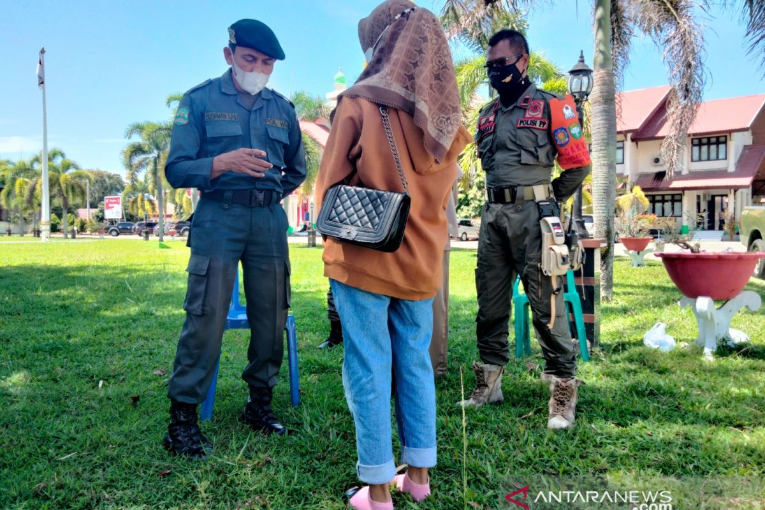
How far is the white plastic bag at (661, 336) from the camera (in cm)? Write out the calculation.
Edge pixels: (642, 341), (675, 341)
True size ≈ 28.4 cm
Size in pixels = 675 − 642 = 33 px
Focal length ≈ 540 px
Distance = focal length × true size / size in pixels = 540 × 28.4 / 33 = 464.7 cm
